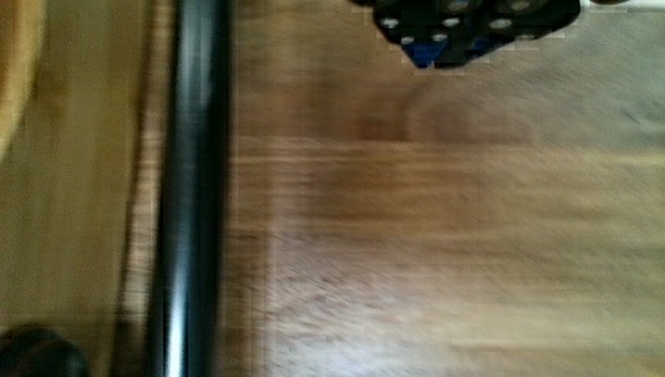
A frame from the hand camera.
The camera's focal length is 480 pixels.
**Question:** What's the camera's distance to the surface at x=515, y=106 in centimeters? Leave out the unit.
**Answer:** 22.8

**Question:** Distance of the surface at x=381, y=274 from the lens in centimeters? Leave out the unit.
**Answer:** 21.1

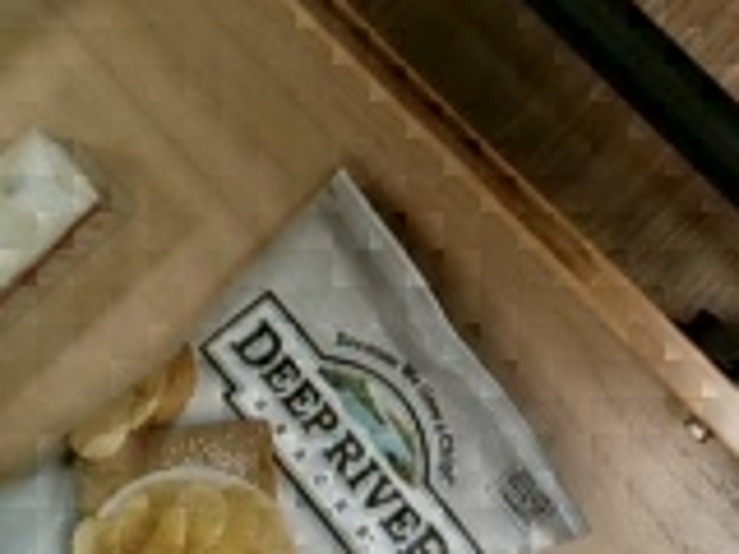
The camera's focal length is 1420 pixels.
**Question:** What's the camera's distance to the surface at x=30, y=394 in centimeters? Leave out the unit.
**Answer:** 46.5

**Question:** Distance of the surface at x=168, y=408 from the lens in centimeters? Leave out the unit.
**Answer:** 42.2

